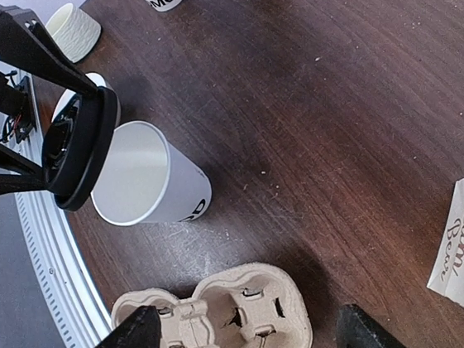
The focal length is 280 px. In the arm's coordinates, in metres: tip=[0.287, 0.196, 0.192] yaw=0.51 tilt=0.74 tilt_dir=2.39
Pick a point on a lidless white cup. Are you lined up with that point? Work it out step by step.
Lidless white cup: at (148, 183)
Where the gripper would land if it went straight down: (293, 283)
Gap right in the image ≈ -0.110 m
Gap up in the image ≈ 0.083 m
Image right, in the arm's axes = (cos(yaw), sin(yaw)) = (cos(0.51), sin(0.51)) = (0.873, 0.488)
Image up, in the arm's axes = (-sin(yaw), cos(yaw)) = (-0.488, 0.873)
Move = gap right × image right + gap up × image up = -0.110 × (0.873, 0.488) + 0.083 × (-0.488, 0.873) = (-0.137, 0.019) m
Goal = tip + move = (0.287, 0.196) + (-0.137, 0.019) = (0.150, 0.215) m
Distance to move = √((-0.137)² + 0.019²) = 0.138 m
Lined up (within 0.02 m)? 0.138 ≥ 0.02, so no
